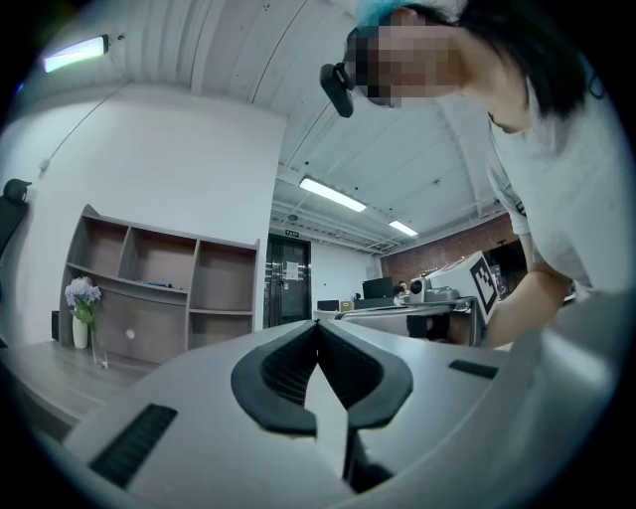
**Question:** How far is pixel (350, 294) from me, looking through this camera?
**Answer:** Around 4.13 m.

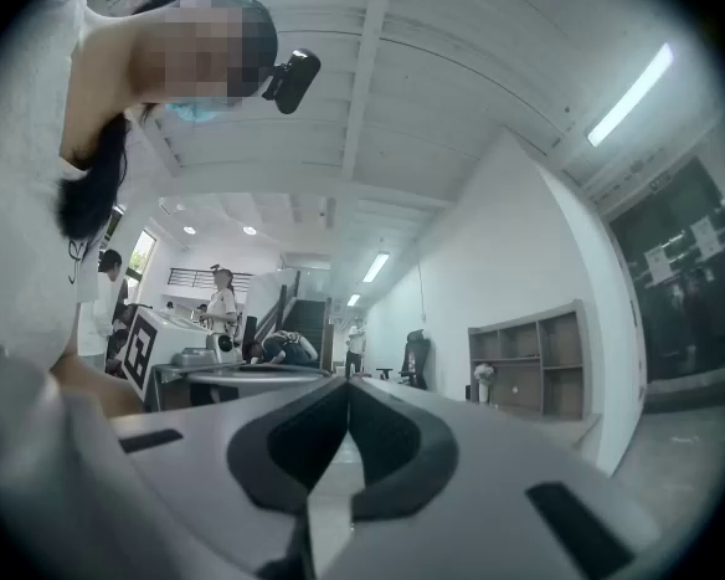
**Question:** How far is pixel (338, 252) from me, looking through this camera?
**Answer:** Around 2.99 m.

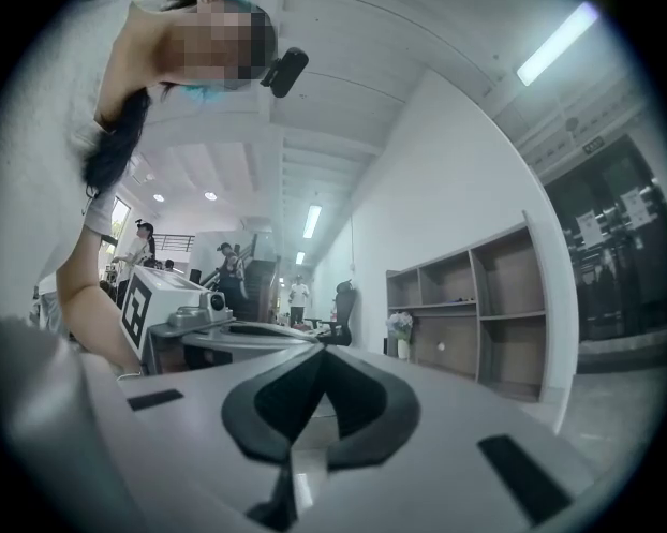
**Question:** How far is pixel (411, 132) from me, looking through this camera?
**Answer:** Around 1.03 m.

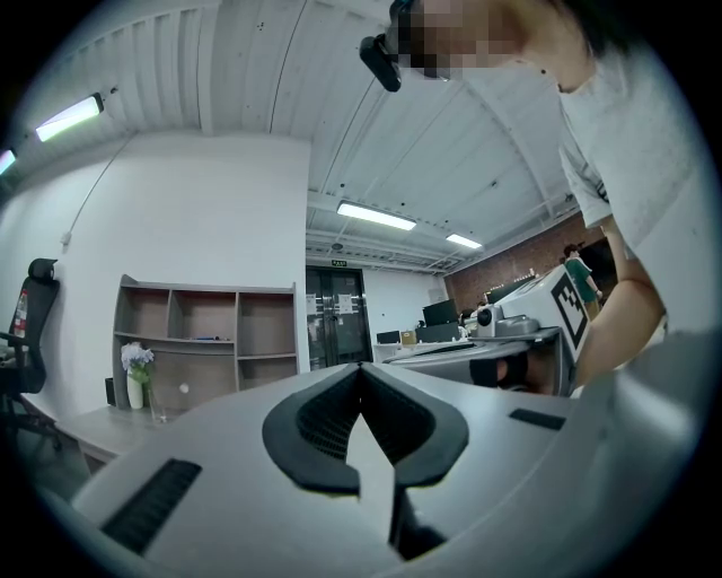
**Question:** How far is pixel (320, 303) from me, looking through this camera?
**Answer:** Around 3.47 m.

